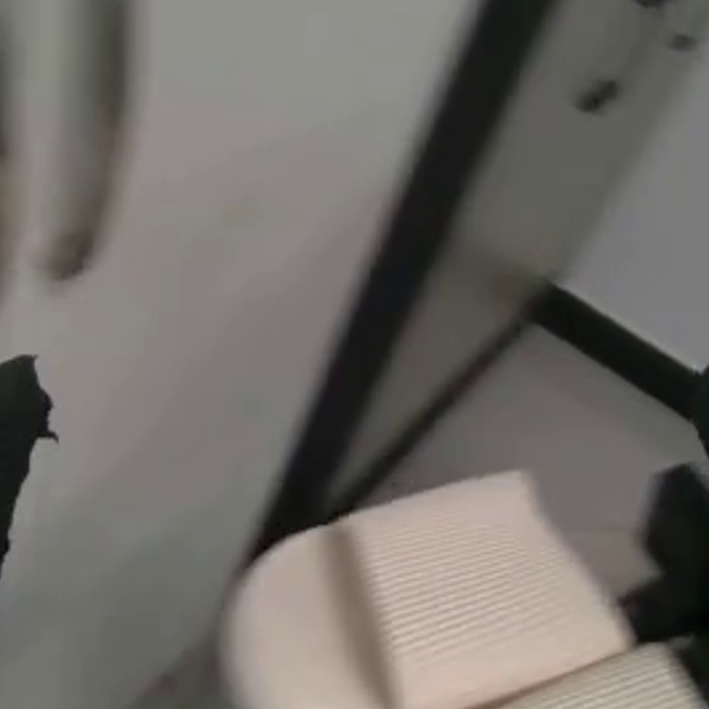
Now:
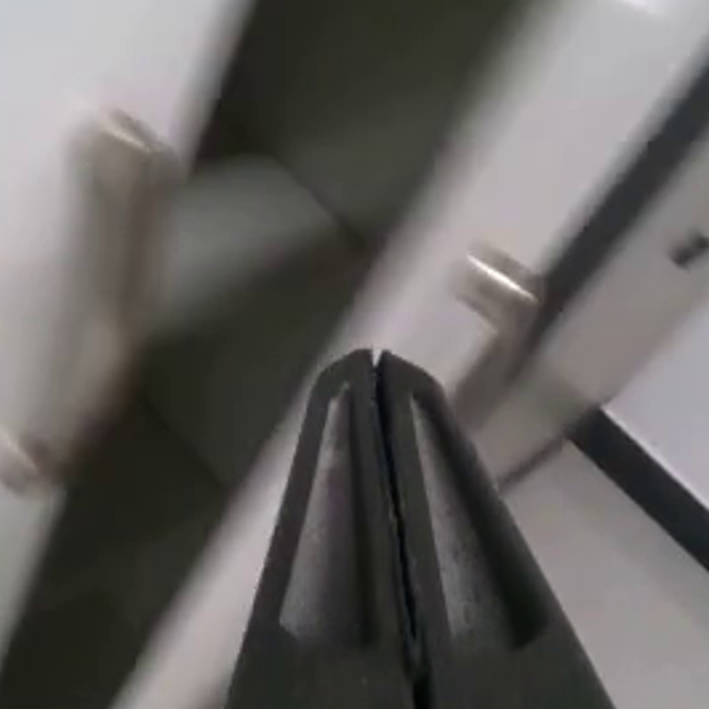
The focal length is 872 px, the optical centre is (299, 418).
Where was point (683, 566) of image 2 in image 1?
[661, 421]
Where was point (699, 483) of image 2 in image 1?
[661, 337]
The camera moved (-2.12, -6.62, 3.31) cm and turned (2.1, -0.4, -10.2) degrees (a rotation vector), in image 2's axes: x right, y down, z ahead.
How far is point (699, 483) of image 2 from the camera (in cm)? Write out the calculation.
In image 1: (661, 337)
Lens distortion: small
Corrected for the turn = (661, 337) rotated by (-2.1, 0.4, 10.2) degrees = (673, 435)
Shift in y = 435 - 483 = -48 px
Pixels from centre = 435 - 418 = 17 px
Depth = (focal length * move down - pixels from centre * move ahead) / shift = (872 * (-6.62) - 17 * 3.31) / (-48) = (-5772.64 - 56.27) / (-48) = -5828.91 / (-48) = 121.4 cm
